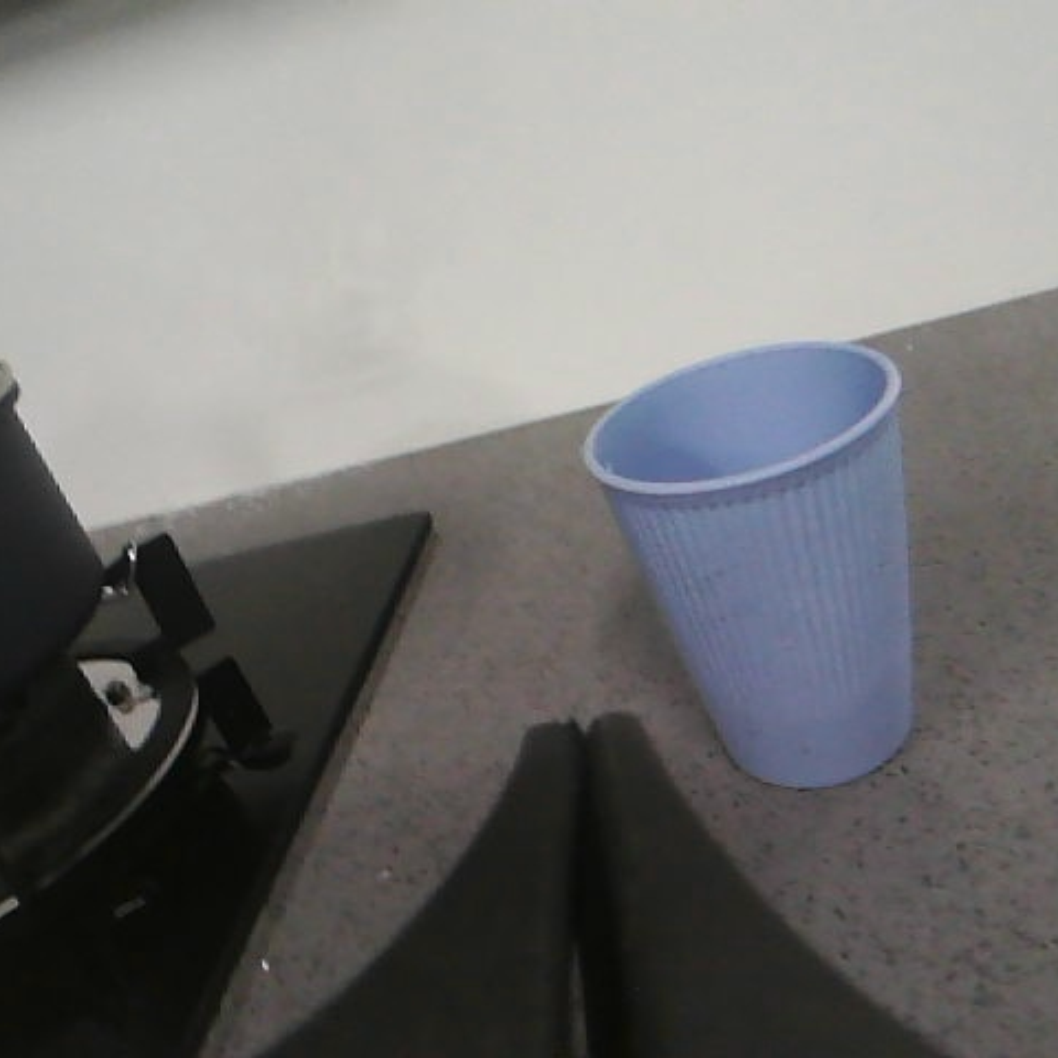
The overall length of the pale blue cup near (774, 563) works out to 12.0 cm.
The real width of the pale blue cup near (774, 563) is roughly 6.7 cm.
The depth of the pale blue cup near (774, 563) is 25.2 cm.
